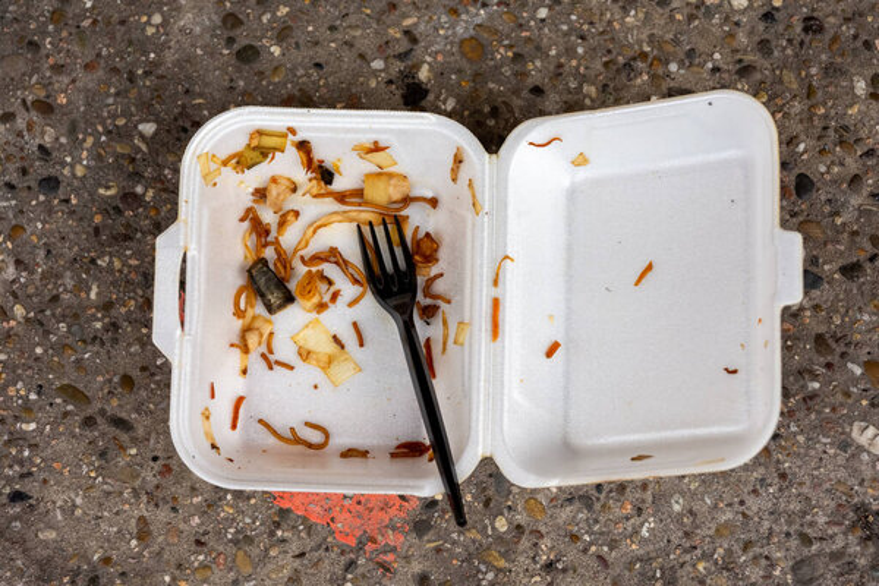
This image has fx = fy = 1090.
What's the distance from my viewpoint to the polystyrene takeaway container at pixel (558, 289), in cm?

60.4 centimetres, roughly.

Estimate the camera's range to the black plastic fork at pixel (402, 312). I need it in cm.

About 58.1 centimetres.

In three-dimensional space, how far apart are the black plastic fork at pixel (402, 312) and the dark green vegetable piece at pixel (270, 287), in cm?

My estimate is 7.4 centimetres.

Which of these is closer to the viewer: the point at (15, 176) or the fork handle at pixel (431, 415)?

Looks like the fork handle at pixel (431, 415).

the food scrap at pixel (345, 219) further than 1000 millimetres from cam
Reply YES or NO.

NO

